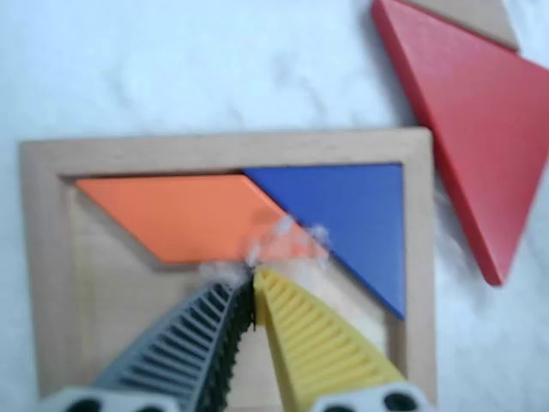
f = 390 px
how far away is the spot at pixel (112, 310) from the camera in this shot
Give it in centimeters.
about 12.0 centimeters
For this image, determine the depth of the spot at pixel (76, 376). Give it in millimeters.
about 120 millimeters
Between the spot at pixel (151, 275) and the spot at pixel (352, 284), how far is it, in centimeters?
about 6.3 centimeters
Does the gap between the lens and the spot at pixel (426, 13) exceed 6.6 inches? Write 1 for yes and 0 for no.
0
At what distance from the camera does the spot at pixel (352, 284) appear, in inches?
about 4.9 inches
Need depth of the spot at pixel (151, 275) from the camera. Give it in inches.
about 4.7 inches
